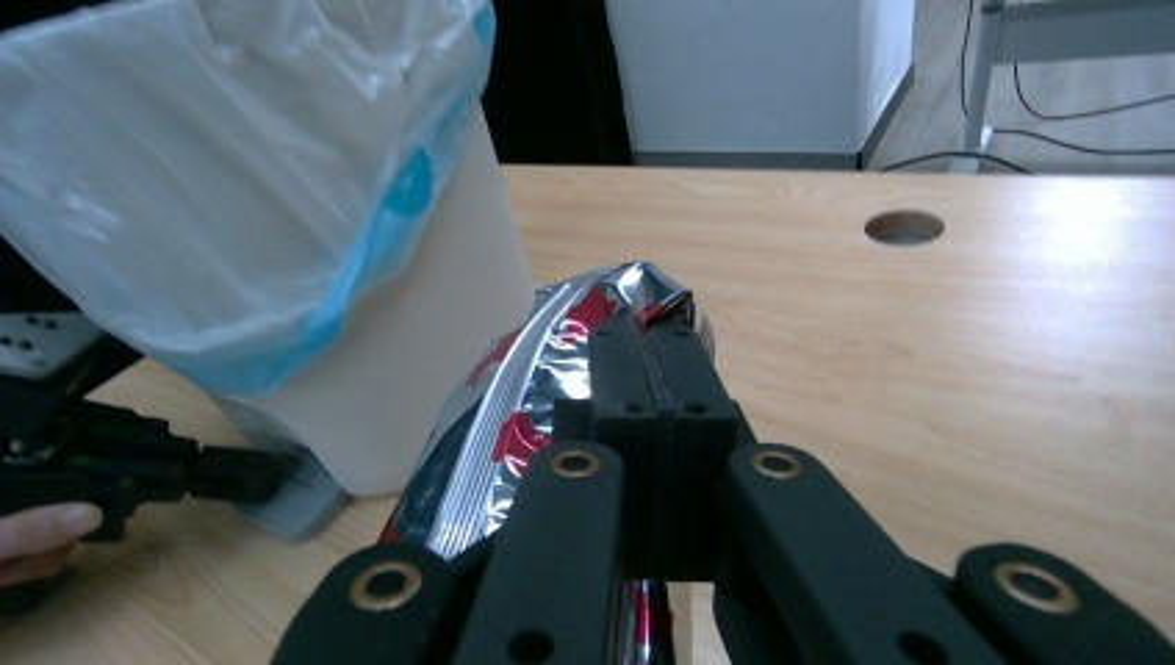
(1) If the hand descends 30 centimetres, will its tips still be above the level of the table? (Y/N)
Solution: N
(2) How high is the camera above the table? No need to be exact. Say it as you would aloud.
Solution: twenty-four centimetres
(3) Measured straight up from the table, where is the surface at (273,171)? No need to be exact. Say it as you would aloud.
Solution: eighteen centimetres
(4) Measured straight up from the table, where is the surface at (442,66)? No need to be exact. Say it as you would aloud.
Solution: nineteen centimetres
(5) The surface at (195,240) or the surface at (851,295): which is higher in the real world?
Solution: the surface at (195,240)
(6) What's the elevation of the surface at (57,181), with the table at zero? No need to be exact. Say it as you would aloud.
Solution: twenty centimetres
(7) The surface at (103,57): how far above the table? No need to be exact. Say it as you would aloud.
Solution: twenty-three centimetres
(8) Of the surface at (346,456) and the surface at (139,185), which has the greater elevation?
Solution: the surface at (139,185)
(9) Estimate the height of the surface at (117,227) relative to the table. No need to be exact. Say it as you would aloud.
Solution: eighteen centimetres
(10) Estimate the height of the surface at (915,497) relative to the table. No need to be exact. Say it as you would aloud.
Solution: zero centimetres
